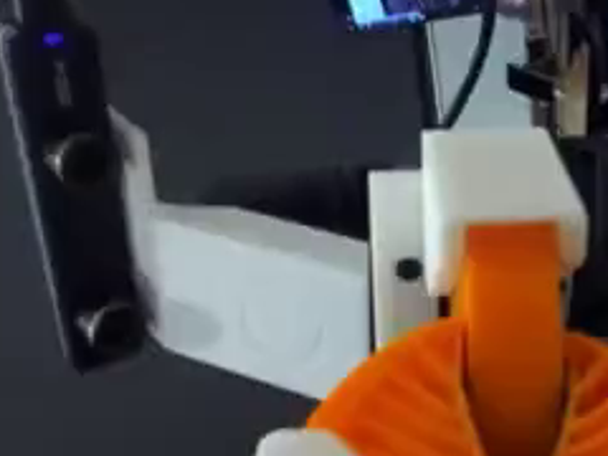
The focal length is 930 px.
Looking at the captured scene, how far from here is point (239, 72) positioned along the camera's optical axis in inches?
104.11

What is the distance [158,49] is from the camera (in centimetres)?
272.3

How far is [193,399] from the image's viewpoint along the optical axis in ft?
7.411

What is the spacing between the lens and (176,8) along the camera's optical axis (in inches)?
109.07

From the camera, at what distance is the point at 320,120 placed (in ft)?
8.324

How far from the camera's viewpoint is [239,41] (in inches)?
105.71

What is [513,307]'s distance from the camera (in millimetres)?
168

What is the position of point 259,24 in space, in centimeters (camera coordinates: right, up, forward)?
(-11.0, 56.3, 269.8)

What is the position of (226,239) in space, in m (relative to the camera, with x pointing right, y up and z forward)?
(-0.024, -0.004, 0.320)

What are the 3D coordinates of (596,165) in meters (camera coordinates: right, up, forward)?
(0.126, 0.028, 0.389)

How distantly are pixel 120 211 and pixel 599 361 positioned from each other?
204mm

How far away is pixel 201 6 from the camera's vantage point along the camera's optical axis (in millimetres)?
2756

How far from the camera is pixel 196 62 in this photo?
2681mm

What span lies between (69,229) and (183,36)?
2.465 m
